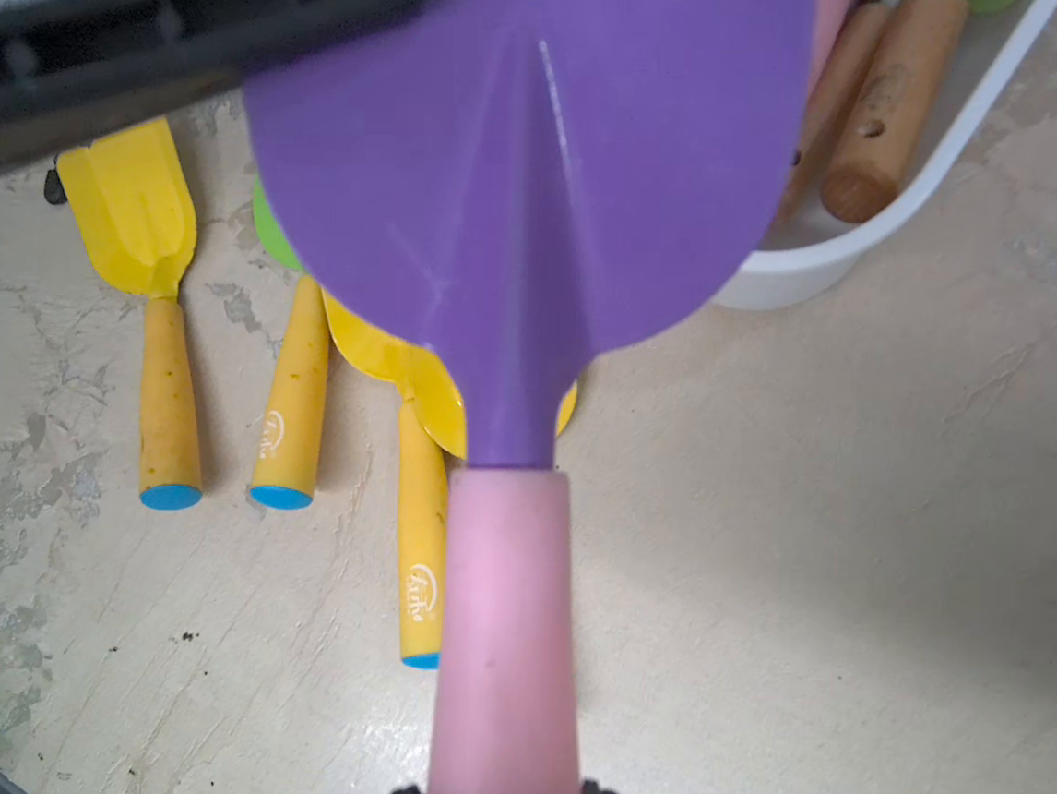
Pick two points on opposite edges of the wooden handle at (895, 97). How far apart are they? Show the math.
True size: about 2.0 cm
Edges: (864, 85), (929, 110)
Apparent size = sqrt((929 - 864)^2 + (110 - 85)^2) = 70 px
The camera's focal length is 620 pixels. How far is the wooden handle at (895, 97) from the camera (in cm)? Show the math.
Depth = focal length * true size / apparent size = 620 * 2.0 / 70 = 17.7 cm
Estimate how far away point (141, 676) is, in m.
0.309
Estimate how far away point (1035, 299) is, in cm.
22.1
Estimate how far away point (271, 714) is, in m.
0.286
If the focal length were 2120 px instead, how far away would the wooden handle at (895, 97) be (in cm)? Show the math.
Depth = focal length * true size / apparent size = 2120 * 2.0 / 70 = 60.6 cm
